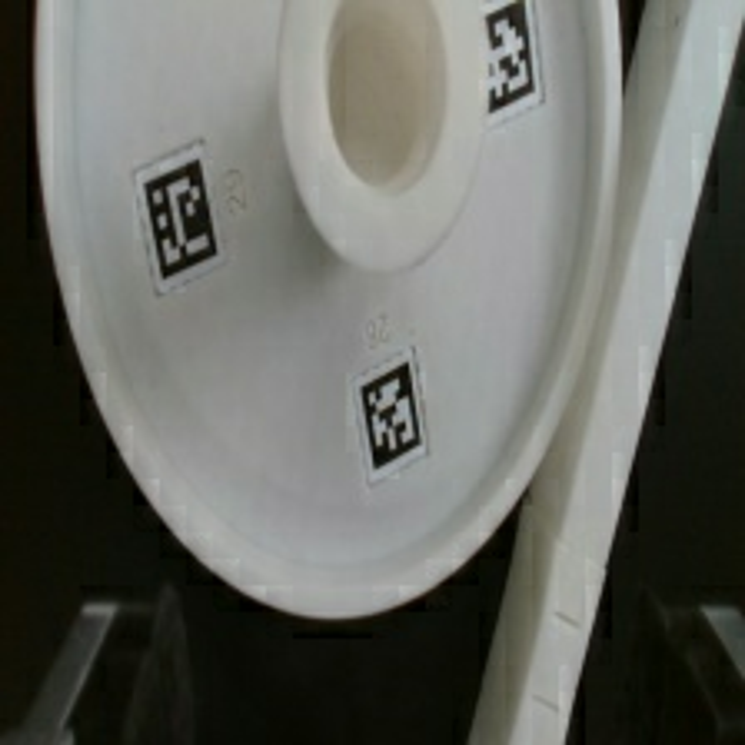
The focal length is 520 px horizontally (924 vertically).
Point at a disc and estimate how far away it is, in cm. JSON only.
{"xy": [330, 437], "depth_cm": 20.7}
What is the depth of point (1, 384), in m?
0.19
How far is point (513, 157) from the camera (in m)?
0.21
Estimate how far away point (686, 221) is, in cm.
19.3
